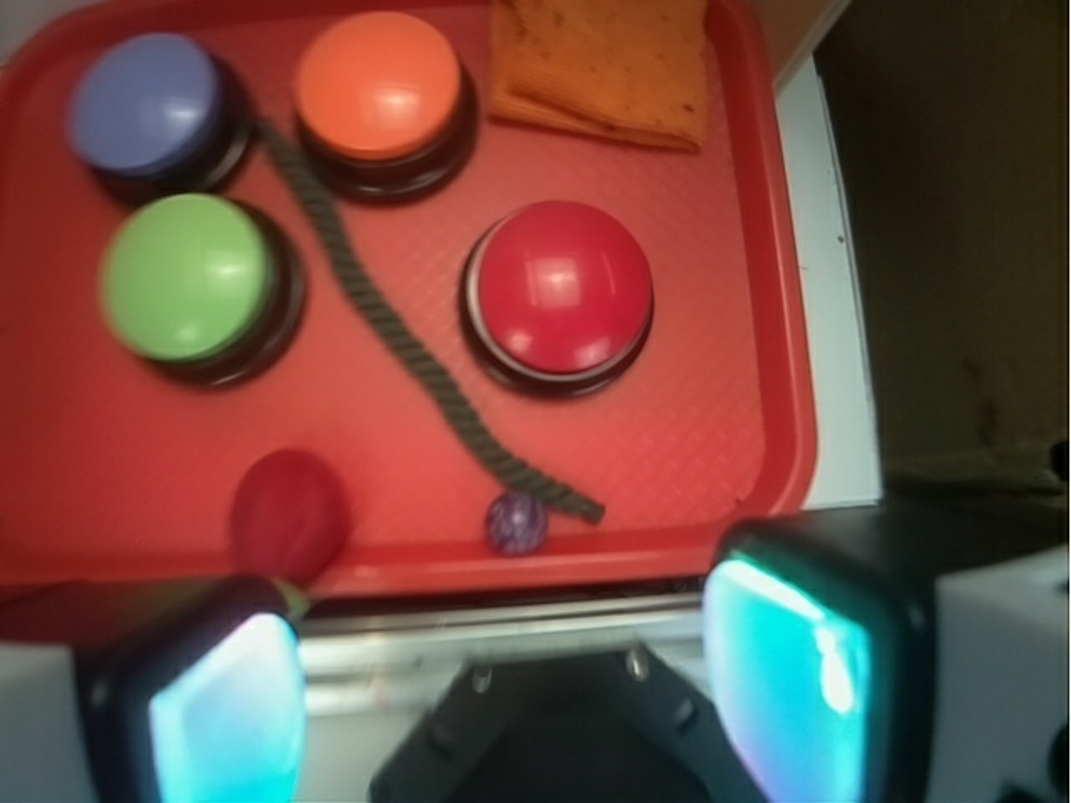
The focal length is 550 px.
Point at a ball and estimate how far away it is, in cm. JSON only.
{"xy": [517, 524], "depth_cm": 22.3}
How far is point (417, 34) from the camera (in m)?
0.235
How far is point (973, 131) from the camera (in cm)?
23.1
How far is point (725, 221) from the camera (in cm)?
26.1
